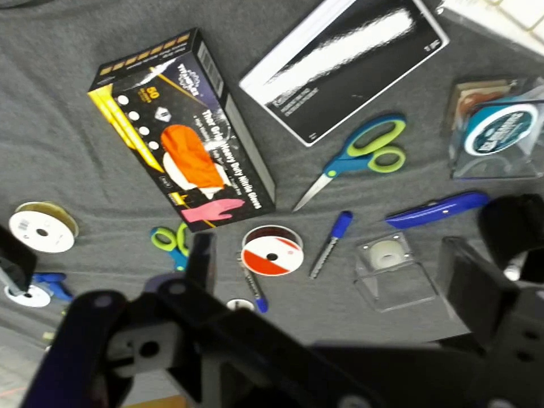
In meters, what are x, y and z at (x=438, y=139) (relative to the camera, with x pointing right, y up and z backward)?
(0.218, 0.084, -0.555)

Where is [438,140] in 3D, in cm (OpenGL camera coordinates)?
(21.8, 8.3, -55.7)

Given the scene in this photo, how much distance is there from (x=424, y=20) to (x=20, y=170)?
22.20 inches

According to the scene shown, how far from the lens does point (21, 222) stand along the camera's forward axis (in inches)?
25.26

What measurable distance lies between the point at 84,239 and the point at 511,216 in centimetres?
66.1

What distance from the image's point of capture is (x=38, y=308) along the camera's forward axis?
84.6 centimetres

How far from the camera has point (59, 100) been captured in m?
0.513

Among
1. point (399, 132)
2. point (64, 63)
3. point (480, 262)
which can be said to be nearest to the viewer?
point (480, 262)

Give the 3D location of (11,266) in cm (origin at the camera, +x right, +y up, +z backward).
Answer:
(-43.4, -10.5, -67.5)

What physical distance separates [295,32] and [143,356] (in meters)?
0.417

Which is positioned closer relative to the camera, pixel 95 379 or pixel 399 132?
pixel 95 379

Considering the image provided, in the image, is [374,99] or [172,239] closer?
[374,99]

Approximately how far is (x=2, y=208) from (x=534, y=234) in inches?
30.77

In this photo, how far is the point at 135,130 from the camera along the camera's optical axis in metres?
0.478

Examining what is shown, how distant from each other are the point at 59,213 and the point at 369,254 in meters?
0.507

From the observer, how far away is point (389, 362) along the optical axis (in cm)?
9.1

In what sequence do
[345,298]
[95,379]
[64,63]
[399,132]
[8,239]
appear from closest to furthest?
[95,379]
[64,63]
[399,132]
[8,239]
[345,298]

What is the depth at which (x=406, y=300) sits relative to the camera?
0.764 meters

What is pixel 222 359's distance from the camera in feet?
0.295

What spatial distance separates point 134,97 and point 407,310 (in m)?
0.659

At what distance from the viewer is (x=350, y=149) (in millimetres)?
556

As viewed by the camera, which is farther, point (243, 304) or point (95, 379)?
point (243, 304)

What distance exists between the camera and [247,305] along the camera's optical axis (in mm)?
826
